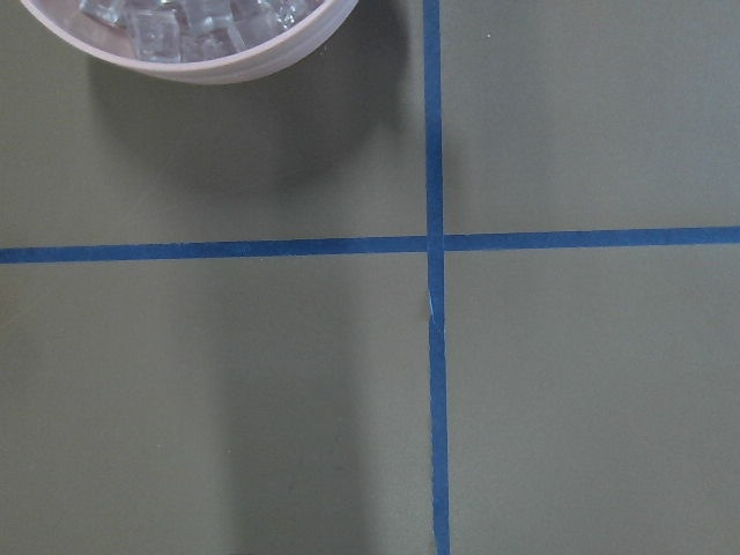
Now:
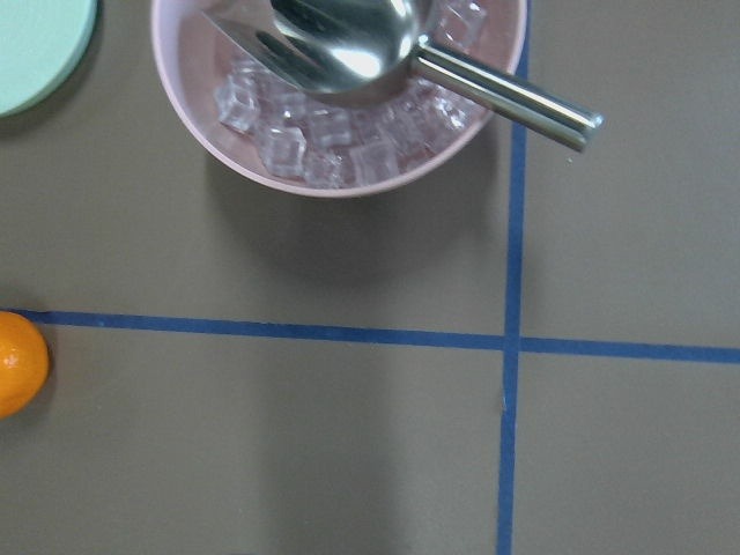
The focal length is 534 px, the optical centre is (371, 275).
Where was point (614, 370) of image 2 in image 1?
[547, 263]
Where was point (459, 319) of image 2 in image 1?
[378, 222]
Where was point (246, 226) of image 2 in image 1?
[139, 138]
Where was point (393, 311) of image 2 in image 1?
[306, 219]
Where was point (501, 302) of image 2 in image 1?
[422, 199]
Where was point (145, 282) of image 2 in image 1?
[35, 210]
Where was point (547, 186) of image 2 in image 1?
[464, 67]
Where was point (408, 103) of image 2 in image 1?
out of view
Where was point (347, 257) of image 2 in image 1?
[252, 164]
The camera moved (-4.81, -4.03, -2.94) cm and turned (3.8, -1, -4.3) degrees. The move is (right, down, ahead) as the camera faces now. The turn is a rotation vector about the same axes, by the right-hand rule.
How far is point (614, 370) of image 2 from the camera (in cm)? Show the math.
In image 1: (547, 263)
Lens distortion: small
Corrected for the turn = (547, 263) rotated by (-3.8, 1, 4.3) degrees = (557, 312)
Parallax in y = 312 − 370 = -58 px
Pixels from centre = 312 − 275 = 37 px
Depth = (focal length × move down − pixels from centre × move ahead) ÷ parallax = (534 × (-4.03) − 37 × (-2.94)) ÷ (-58) = (-2152.02 − (-108.78)) ÷ (-58) = -2043.24 ÷ (-58) = 35.2 cm
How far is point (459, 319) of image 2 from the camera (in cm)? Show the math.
In image 1: (378, 222)
Lens distortion: small
Corrected for the turn = (378, 222) rotated by (-3.8, 1, 4.3) degrees = (390, 259)
Parallax in x = 390 − 459 = -69 px
Pixels from centre = 390 − 371 = 19 px
Depth = (focal length × move right − pixels from centre × move ahead) ÷ parallax = (534 × (-4.81) − 19 × (-2.94)) ÷ (-69) = (-2568.54 − (-55.86)) ÷ (-69) = -2512.68 ÷ (-69) = 36.4 cm
